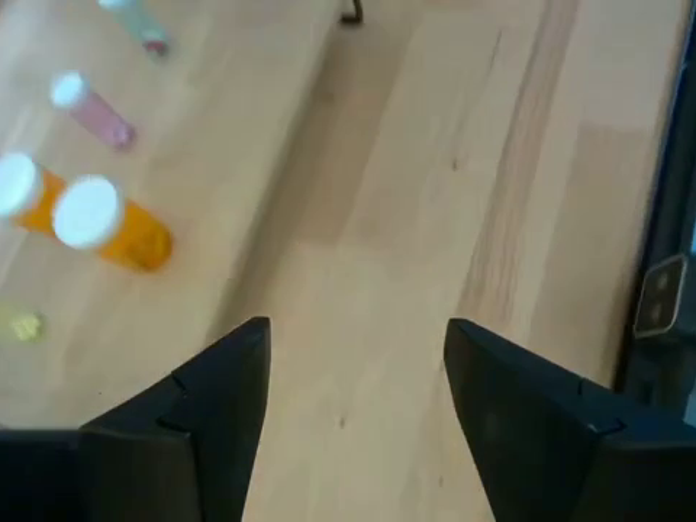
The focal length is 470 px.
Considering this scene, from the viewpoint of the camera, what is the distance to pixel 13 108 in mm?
467

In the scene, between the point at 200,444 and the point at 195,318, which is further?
the point at 195,318

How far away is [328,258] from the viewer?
0.349 meters

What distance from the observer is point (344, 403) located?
12.38 inches

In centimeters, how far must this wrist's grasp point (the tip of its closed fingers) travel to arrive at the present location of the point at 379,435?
21.6

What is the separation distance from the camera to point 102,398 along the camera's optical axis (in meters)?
0.299

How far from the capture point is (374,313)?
0.330 meters

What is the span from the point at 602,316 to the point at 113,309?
32.5 centimetres

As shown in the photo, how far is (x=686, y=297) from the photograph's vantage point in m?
0.248

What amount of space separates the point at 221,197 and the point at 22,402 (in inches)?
7.86

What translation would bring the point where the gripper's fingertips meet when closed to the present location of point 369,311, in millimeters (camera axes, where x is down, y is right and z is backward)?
(15, 12, -222)

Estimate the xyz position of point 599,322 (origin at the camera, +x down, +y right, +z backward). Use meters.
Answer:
(0.039, 0.157, -0.305)

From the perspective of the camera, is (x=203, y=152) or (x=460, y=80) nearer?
(x=203, y=152)

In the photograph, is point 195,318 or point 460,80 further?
point 460,80

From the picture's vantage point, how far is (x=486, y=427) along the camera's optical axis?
0.088m

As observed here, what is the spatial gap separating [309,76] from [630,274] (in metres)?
0.259

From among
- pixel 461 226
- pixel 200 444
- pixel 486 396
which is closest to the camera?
pixel 200 444

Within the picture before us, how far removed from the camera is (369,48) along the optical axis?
40.4 cm

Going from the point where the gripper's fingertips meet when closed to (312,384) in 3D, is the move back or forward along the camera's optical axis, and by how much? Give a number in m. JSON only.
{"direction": "forward", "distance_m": 0.212}

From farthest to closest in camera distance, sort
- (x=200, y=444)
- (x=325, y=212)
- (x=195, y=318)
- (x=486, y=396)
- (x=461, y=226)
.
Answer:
(x=325, y=212) → (x=461, y=226) → (x=195, y=318) → (x=486, y=396) → (x=200, y=444)

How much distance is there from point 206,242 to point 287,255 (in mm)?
63

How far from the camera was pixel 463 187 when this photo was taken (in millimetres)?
349

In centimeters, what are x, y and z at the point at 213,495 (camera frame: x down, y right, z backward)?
(3.5, -2.0, -6.7)

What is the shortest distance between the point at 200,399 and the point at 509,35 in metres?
0.402

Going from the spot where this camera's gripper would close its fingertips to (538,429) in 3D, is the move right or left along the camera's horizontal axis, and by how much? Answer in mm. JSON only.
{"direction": "right", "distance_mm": 26}

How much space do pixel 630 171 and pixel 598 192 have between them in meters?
0.026

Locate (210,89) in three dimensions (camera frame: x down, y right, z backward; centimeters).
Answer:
(-13.6, -10.9, -36.5)
